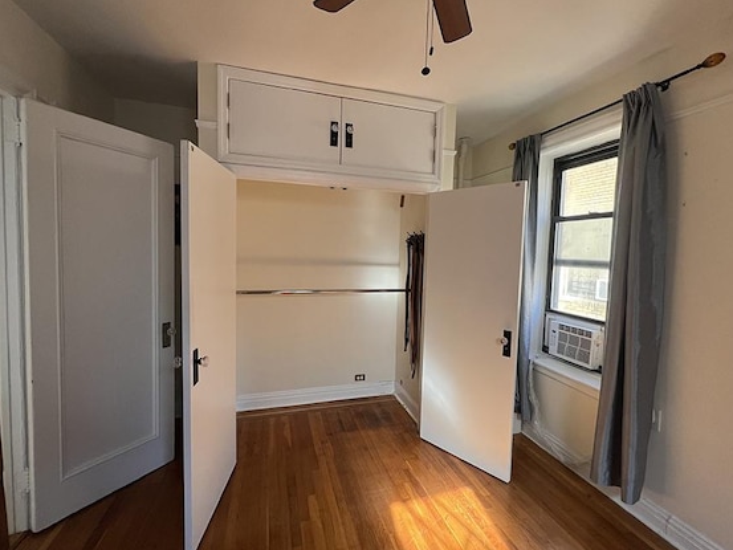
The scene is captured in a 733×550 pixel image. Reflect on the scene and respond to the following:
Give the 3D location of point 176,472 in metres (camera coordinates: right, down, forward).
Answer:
(-1.20, 1.26, 2.31)

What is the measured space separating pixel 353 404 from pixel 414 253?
5.00 feet

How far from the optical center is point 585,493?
2.11m

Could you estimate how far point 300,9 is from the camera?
5.33 feet

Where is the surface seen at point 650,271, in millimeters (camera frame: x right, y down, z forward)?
(1456, -21, 1756)

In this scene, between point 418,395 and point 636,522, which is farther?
point 418,395

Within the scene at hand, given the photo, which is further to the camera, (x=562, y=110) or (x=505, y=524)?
(x=562, y=110)

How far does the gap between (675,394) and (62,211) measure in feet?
10.6

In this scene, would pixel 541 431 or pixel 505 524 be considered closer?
pixel 505 524

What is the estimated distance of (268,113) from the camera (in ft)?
7.24

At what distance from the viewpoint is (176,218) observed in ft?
7.90

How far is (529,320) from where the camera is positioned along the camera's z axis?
2.62 metres

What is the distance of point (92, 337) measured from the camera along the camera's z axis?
1.97m

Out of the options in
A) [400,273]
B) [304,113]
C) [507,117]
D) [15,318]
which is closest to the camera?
[15,318]

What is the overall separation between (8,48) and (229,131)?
96cm

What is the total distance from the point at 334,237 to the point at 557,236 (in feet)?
6.21

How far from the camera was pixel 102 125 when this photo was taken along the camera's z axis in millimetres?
1919

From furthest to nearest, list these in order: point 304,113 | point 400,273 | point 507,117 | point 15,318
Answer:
1. point 400,273
2. point 507,117
3. point 304,113
4. point 15,318

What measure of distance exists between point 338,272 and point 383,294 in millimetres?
503

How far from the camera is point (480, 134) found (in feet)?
10.5

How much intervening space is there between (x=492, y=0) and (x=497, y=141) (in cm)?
175

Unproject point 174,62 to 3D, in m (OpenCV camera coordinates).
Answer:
(-1.14, -1.27, 2.16)

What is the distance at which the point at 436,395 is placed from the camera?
264 cm
